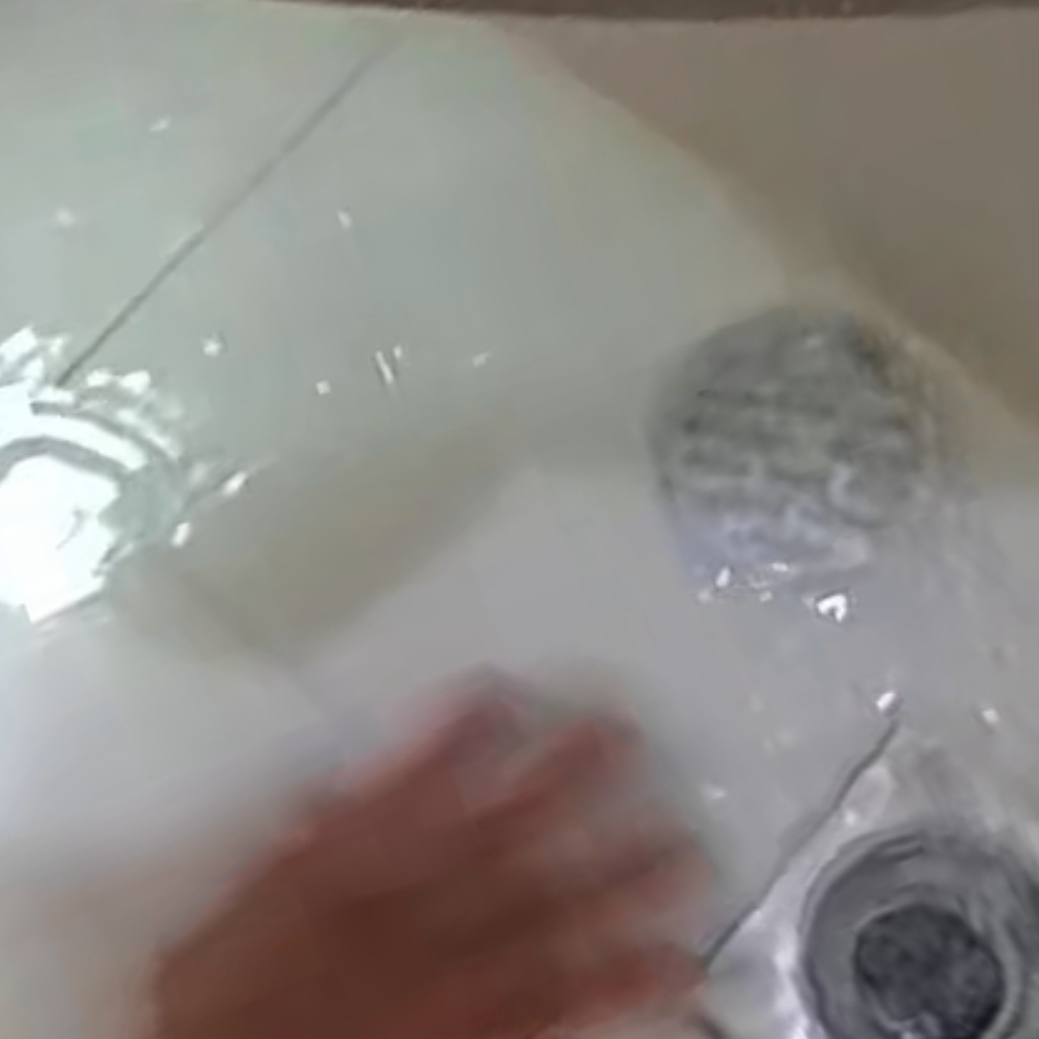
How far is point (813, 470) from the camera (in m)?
0.52
